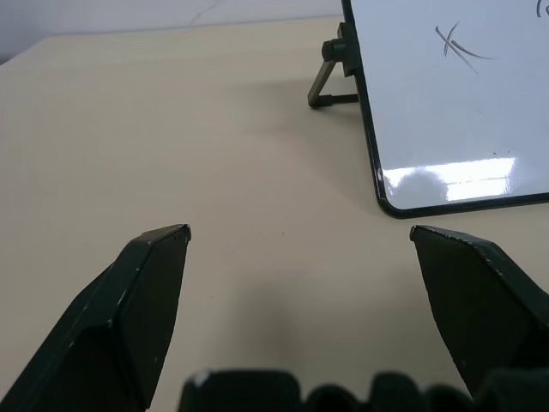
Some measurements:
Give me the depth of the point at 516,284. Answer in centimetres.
6.5
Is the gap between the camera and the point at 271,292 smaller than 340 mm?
Yes
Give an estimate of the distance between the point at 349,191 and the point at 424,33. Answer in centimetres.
11.7
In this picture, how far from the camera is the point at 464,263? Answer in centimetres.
7.7
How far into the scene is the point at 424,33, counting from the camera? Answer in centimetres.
22.1
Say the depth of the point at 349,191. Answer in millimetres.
221
